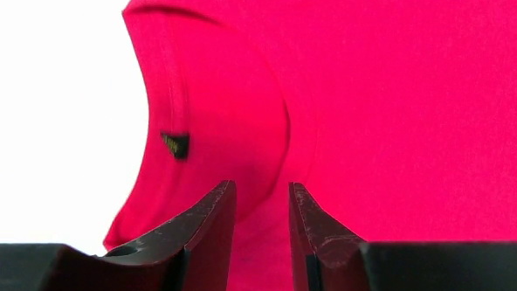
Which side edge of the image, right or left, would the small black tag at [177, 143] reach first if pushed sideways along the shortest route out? left
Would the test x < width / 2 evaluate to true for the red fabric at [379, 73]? no
